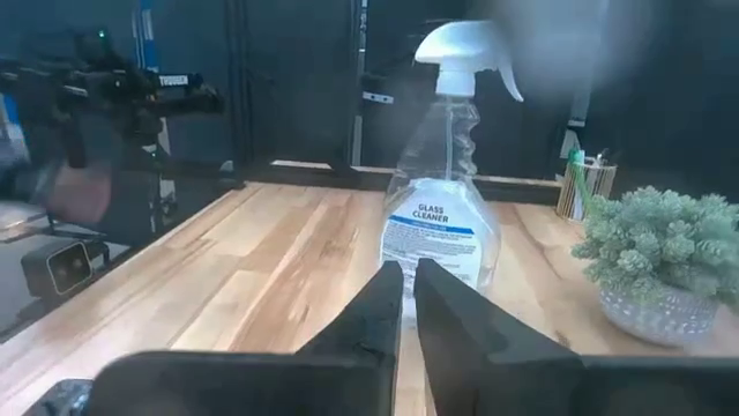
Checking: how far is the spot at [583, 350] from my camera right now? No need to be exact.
Approximately 0.35 m.
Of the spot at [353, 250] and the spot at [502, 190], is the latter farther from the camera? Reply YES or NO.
YES
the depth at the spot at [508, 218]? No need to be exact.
The camera is 0.67 m from the spot at [508, 218].
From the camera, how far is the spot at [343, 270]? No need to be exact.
Somewhere near 0.47 m.
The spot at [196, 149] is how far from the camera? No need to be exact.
Roughly 0.82 m from the viewpoint.
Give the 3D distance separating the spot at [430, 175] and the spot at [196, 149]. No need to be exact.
Estimated: 0.67 m.
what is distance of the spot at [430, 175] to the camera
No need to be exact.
Estimated at 0.33 m.
